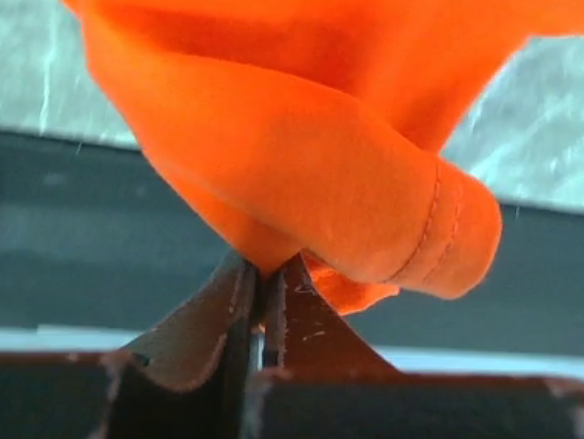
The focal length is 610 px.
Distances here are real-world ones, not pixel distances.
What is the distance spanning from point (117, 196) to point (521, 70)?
165 mm

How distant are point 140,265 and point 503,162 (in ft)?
0.55

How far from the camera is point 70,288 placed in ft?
0.94

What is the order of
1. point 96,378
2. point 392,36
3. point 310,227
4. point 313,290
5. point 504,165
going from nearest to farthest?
point 96,378, point 313,290, point 310,227, point 392,36, point 504,165

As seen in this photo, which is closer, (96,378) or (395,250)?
(96,378)

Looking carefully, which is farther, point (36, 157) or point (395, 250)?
point (36, 157)

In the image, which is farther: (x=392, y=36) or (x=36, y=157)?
(x=36, y=157)

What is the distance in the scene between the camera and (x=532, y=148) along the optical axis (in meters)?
0.25

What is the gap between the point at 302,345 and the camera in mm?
84

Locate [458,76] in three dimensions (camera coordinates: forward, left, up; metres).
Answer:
(0.187, -0.052, 0.045)

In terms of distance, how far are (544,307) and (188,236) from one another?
200 millimetres

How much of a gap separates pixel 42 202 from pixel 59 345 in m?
0.11

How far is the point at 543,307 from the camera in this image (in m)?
0.33

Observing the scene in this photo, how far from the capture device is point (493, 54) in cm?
18.7

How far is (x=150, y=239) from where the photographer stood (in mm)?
267

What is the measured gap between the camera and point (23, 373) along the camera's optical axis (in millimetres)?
34

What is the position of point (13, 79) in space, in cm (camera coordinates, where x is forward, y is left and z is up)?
(20.6, 9.7, 4.9)

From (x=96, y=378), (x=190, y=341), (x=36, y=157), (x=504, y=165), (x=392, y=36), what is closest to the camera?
(x=96, y=378)

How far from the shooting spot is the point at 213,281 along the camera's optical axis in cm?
11.3

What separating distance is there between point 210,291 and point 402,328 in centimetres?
24.6

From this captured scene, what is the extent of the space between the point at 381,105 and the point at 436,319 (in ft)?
0.60

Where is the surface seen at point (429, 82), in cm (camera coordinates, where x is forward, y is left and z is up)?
(18.4, -4.2, 4.2)

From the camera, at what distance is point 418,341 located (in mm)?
348
